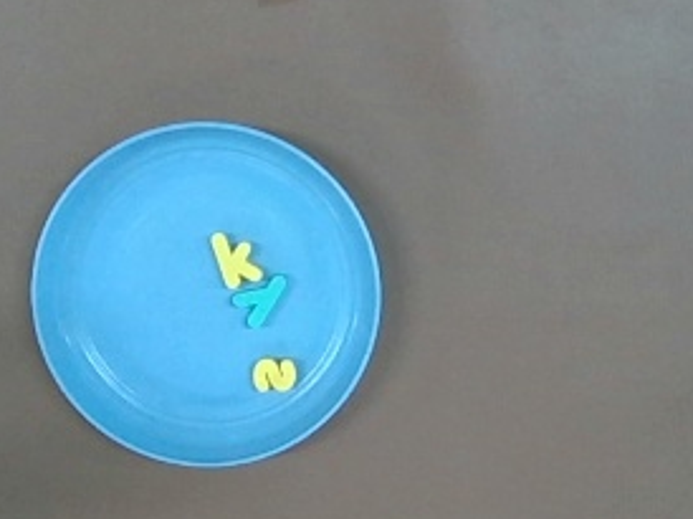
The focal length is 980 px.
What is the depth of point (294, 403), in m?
0.576
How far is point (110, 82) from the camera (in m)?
0.565
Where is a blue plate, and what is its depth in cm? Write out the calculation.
Pixel: (153, 345)
Endpoints: (83, 172), (328, 417)
Size in pixels = √((328 - 83)² + (417 - 172)²) = 346 px
Real size ≈ 19.8 cm
Distance from the camera = focal length · real size / size in pixels = 980 · 19.8 / 346 = 56.1 cm
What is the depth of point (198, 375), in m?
0.581
